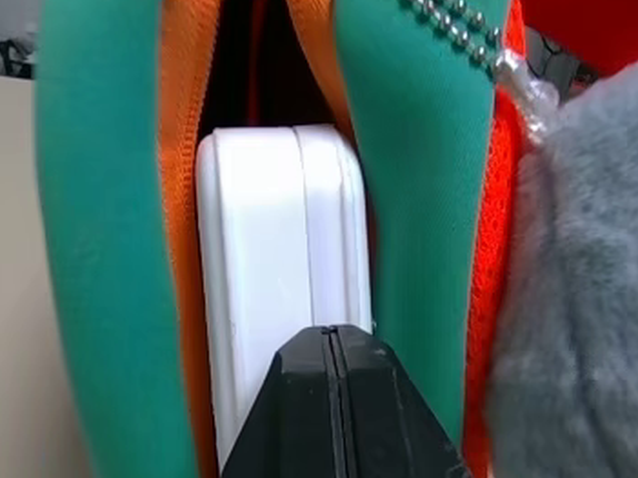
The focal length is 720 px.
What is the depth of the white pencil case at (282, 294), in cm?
12.3
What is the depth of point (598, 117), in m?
0.116
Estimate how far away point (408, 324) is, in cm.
13.0
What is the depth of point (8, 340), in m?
0.366
